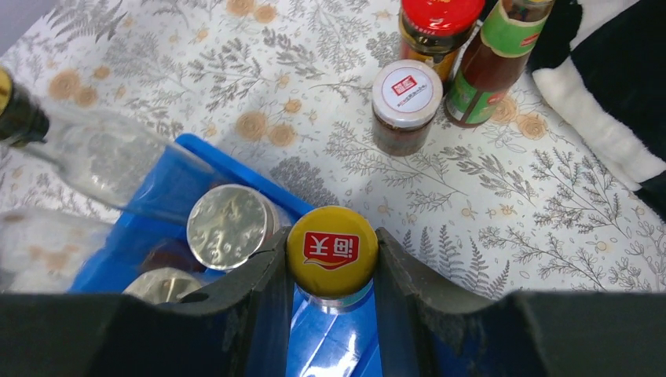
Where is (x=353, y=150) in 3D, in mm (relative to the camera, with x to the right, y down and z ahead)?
(20, -48, 391)

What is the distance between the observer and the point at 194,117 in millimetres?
424

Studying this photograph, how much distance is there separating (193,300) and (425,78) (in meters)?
0.278

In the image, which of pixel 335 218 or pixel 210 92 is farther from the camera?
pixel 210 92

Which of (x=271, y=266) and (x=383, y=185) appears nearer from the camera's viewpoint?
(x=271, y=266)

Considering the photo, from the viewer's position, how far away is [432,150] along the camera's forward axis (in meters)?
0.381

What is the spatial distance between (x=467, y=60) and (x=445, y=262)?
0.197 meters

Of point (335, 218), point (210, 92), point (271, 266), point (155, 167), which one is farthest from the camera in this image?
point (210, 92)

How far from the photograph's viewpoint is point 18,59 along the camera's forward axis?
478mm

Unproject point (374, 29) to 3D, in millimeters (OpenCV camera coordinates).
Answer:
(48, -205, 425)

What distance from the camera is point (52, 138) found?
16.7 cm

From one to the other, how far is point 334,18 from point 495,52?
0.244m

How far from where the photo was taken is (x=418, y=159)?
1.248 feet

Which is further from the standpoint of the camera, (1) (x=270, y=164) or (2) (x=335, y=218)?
(1) (x=270, y=164)

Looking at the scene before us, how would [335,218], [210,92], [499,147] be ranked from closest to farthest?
[335,218] < [499,147] < [210,92]

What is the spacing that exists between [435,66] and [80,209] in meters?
0.440

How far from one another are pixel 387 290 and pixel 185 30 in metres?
0.488

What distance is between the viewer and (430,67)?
313 millimetres

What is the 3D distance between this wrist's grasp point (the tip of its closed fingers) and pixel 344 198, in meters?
0.230

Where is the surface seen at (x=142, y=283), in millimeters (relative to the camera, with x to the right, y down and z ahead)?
(-123, 58, 214)

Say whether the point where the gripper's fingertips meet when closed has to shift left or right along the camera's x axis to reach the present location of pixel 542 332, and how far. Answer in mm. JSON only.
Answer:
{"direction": "right", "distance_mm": 20}

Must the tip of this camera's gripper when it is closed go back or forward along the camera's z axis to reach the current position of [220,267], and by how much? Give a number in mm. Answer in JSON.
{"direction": "forward", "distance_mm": 70}

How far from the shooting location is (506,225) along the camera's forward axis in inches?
13.91

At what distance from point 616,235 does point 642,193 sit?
4.6cm

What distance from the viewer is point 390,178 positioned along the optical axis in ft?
1.242

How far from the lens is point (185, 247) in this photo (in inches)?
13.38

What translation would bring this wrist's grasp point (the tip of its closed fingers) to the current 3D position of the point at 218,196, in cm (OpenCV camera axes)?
(-7.9, -1.5, 8.2)
